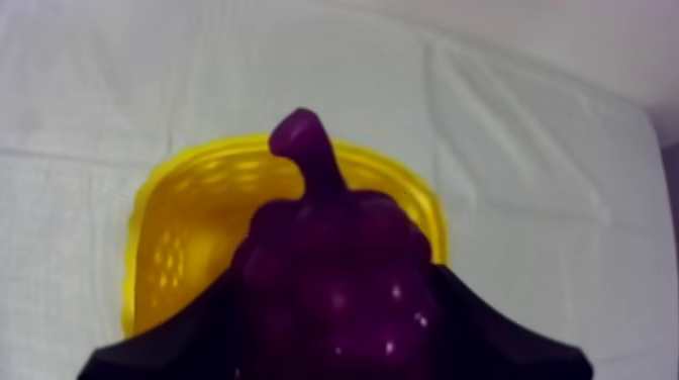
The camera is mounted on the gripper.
Quick one: depth of pixel (641, 81)? A rough figure will do. Don't use digits.
forty-seven centimetres
Say the depth of pixel (464, 59). A rough figure will do. Don't use digits.
forty-one centimetres
Which is nearer to the camera, would you say: pixel (673, 41) or pixel (228, 230)?
pixel (228, 230)
